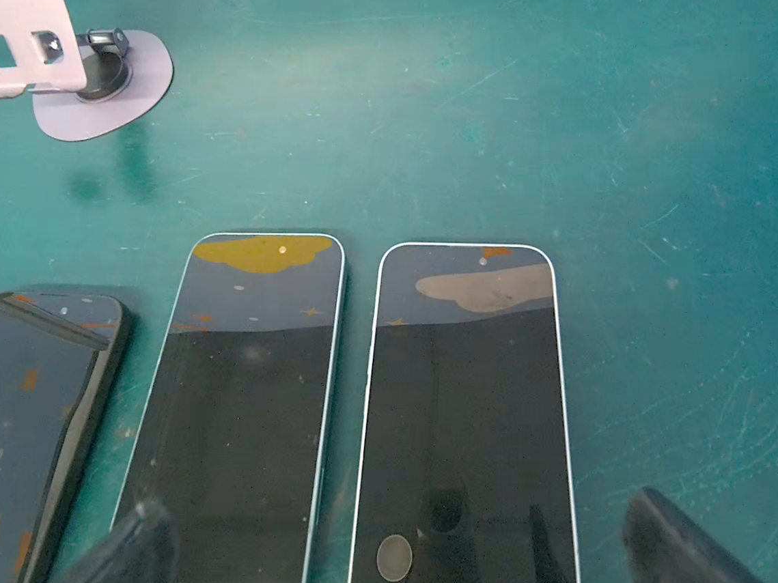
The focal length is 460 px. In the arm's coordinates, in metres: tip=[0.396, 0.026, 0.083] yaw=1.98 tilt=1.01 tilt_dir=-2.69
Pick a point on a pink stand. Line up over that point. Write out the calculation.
Pink stand: at (1, 0)
Spot straight below the gripper: (402, 531)
Error right in the image ≈ -0.180 m
Error up in the image ≈ 0.204 m
Image right, in the arm's axes = (cos(yaw), sin(yaw)) = (cos(1.98), sin(1.98)) = (-0.398, 0.917)
Image up, in the arm's axes = (-sin(yaw), cos(yaw)) = (-0.917, -0.398)
Move = error right · image right + error up · image up = -0.180 · (-0.398, 0.917) + 0.204 · (-0.917, -0.398) = (-0.115, -0.246) m
Target = tip + move = (0.396, 0.026) + (-0.115, -0.246) = (0.281, -0.220) m
Distance to move = √((-0.115)² + (-0.246)²) = 0.272 m
Lined up before moving (within 0.02 m)? 0.272 ≥ 0.02, so no
